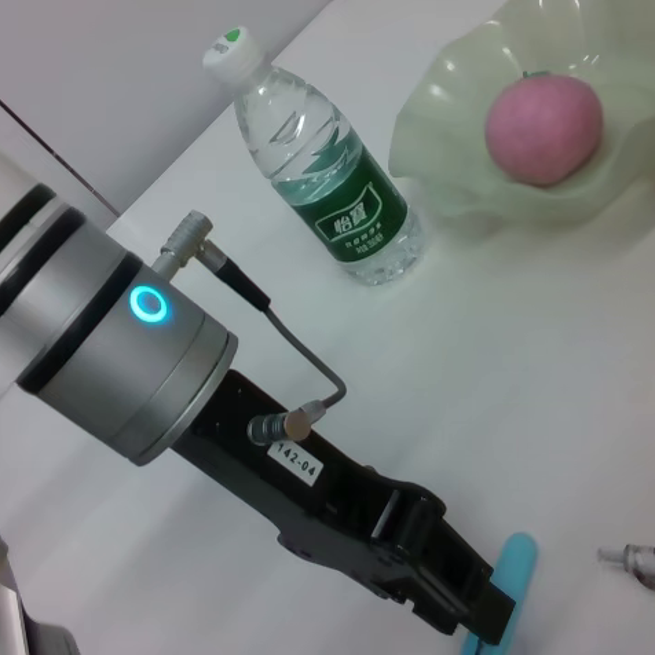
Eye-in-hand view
Operator: How long would the bottle be if I held it up to a ruler? Roughly is fine.
Robot: 180 millimetres
Operator: How wide does the hand have to open to take the bottle? Roughly is fine.
Robot: 57 millimetres
Operator: How do the peach and the plate compare, which is closer to the camera?
Robot: the peach
